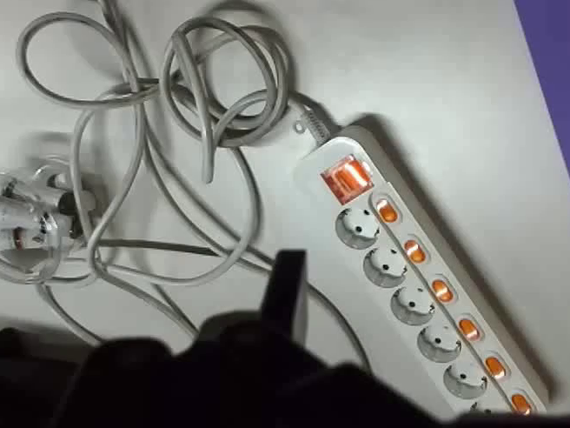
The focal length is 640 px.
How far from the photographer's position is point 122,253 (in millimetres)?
695

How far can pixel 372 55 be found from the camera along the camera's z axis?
1.677ft

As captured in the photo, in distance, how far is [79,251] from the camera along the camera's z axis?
70.3 cm

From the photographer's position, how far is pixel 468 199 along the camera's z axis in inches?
20.69

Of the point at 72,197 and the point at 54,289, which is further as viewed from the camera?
the point at 54,289

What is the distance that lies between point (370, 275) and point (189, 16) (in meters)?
0.27

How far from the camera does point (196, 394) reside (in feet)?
0.38

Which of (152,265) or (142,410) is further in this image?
(152,265)

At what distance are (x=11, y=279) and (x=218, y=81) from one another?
0.32m

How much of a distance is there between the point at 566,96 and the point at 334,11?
7.69 inches

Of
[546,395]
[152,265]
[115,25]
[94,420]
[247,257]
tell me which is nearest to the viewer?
[94,420]

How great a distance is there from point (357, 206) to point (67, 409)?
435mm

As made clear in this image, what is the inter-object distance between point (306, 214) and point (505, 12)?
246mm

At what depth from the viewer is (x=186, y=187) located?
2.066 feet

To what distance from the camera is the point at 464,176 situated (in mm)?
519

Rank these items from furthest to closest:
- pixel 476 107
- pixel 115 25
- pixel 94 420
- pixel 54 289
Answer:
pixel 54 289
pixel 115 25
pixel 476 107
pixel 94 420

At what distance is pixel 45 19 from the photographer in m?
0.59

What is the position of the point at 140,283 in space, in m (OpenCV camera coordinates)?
(-0.151, 0.073, 0.703)

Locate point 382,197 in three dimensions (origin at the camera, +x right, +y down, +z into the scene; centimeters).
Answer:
(8.0, -1.3, 51.4)

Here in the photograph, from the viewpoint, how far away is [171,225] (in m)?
0.66

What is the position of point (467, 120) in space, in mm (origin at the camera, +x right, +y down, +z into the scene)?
(148, -76, 501)

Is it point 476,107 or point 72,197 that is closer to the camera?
point 476,107

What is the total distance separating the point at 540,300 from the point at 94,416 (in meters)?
0.51
